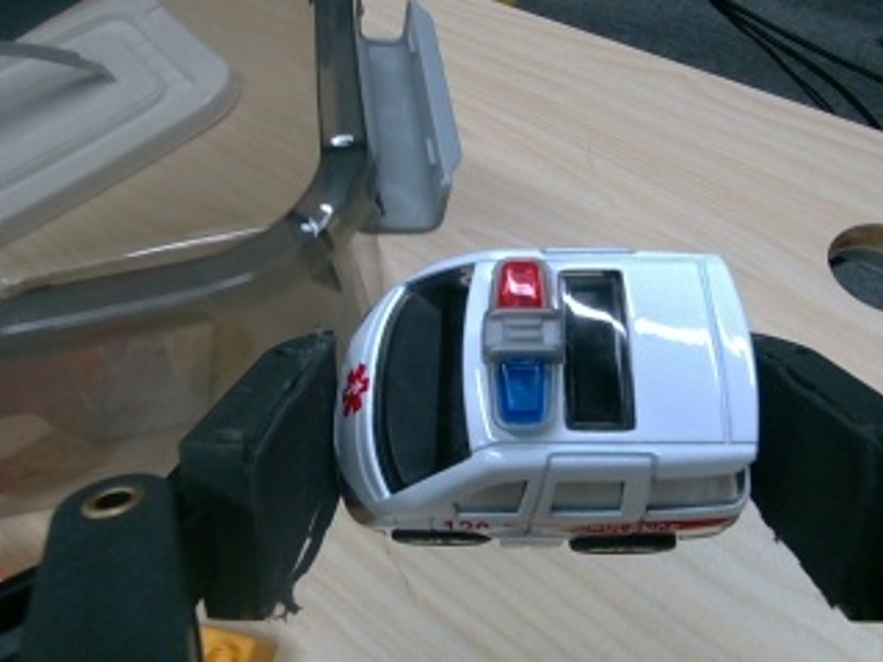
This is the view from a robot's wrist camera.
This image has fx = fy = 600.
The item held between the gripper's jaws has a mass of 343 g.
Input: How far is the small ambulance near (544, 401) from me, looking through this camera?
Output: About 0.074 metres.
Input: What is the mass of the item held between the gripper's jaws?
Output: Its mass is 343 g.
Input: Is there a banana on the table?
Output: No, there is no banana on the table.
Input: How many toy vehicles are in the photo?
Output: There is one toy vehicle.
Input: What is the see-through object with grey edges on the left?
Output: A clear plastic container.
